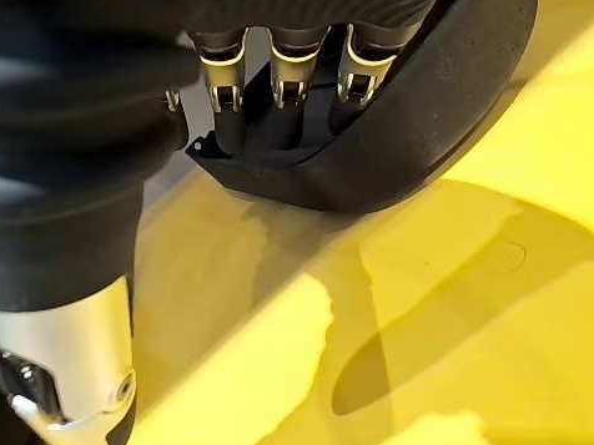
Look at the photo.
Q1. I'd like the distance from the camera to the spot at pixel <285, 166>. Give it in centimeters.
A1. 16.2 cm.

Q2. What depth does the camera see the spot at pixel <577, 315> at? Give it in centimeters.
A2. 9.2 cm.

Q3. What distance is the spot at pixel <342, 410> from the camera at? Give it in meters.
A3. 0.114 m.

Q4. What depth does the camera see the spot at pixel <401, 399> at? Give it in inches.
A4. 4.1 in.

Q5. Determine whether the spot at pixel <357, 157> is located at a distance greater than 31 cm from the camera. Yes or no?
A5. No.

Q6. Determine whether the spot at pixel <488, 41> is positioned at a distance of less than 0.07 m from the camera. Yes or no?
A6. No.

